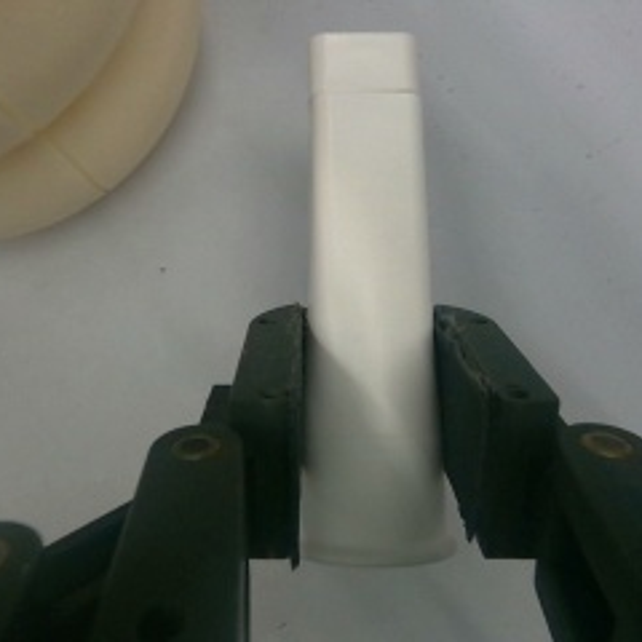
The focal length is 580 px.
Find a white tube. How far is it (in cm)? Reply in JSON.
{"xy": [370, 474], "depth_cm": 8.7}
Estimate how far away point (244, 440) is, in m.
0.07
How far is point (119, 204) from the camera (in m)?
0.14
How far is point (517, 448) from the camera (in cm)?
7.2
